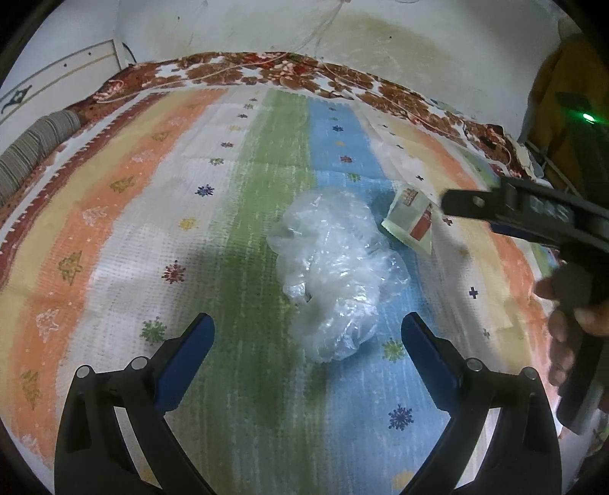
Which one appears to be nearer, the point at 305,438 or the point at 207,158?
the point at 305,438

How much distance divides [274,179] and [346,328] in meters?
0.209

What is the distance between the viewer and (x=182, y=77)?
54.1 cm

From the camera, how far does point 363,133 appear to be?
1.430ft

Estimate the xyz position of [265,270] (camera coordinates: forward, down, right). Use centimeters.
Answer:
(19.8, 1.6, -3.6)

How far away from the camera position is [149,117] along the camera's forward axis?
14.08 inches

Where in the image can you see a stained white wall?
(418, 45)

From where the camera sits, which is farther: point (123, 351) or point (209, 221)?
point (209, 221)

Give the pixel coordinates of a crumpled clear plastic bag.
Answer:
(331,274)

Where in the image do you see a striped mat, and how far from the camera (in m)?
(243,213), 0.237 m

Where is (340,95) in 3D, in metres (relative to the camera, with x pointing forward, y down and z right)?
(0.603, -0.485, 0.099)

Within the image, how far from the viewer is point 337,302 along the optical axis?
14.2 cm

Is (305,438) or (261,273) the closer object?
(305,438)

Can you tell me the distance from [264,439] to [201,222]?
0.660 ft

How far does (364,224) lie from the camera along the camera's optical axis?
16.9 centimetres

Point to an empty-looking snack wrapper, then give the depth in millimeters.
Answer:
(412, 221), 230 millimeters

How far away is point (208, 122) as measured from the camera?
0.360m

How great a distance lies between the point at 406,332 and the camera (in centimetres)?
10.6

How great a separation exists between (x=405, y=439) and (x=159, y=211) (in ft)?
1.034

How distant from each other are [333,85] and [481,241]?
67.1cm

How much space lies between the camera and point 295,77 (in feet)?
2.075

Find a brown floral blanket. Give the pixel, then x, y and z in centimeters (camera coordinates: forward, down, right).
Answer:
(266, 70), at (62.6, -63.2, -14.6)
